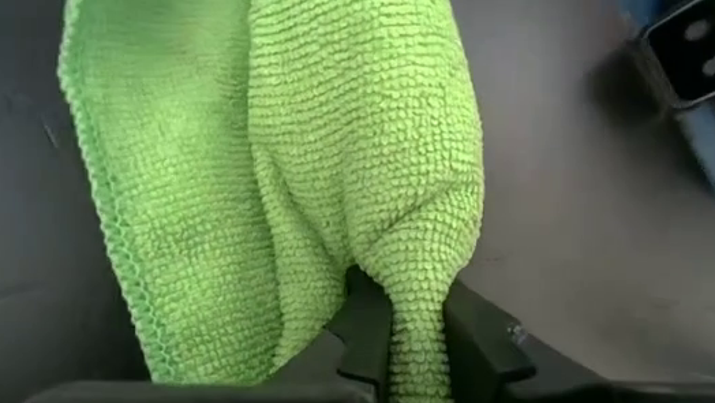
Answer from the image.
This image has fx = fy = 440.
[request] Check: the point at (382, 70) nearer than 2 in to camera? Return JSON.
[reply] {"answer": false}
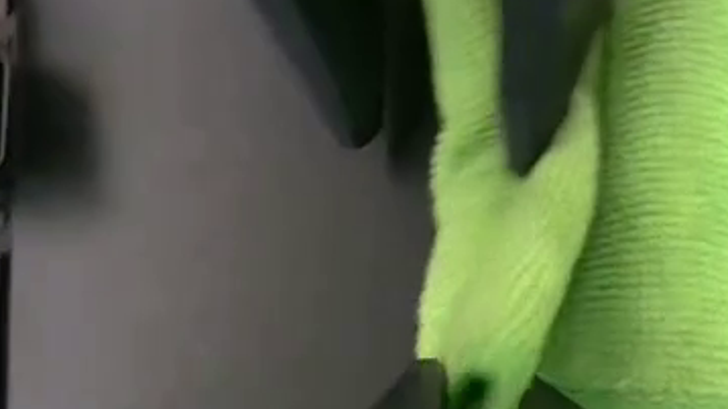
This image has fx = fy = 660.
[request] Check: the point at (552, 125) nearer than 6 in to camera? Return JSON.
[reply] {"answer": true}
